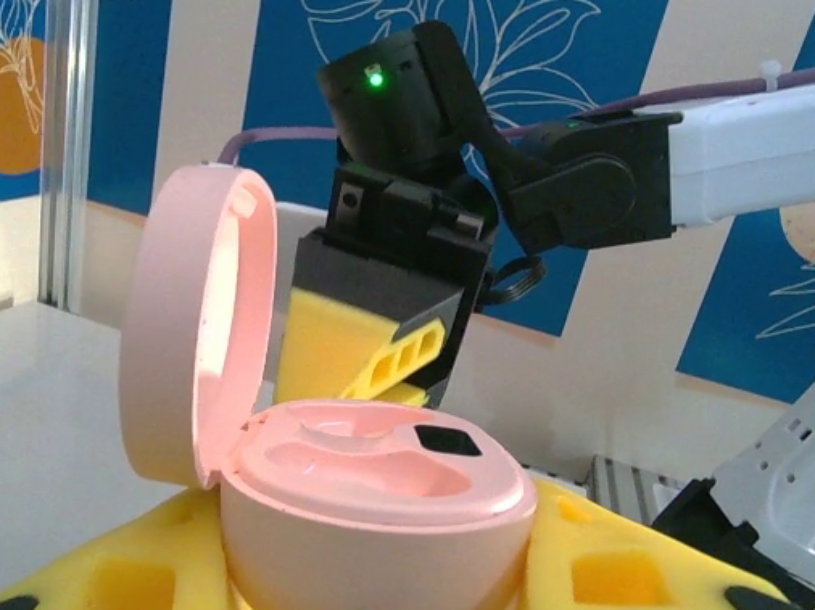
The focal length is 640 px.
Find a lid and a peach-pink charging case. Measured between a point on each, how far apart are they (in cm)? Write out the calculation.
Lid: at (198, 313), depth ≈ 7.3 cm
Peach-pink charging case: at (377, 546), depth ≈ 6.5 cm
Offset in the image plane ≈ 3.1 cm
Depth offset = 7.3 - 6.5 = 0.8 cm
Total distance = √(offset in the image plane² + depth offset²) = √(3.1² + 0.8²) = 3.2 cm
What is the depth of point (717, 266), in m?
0.639
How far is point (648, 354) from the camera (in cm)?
68.1
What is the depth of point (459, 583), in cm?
6.8
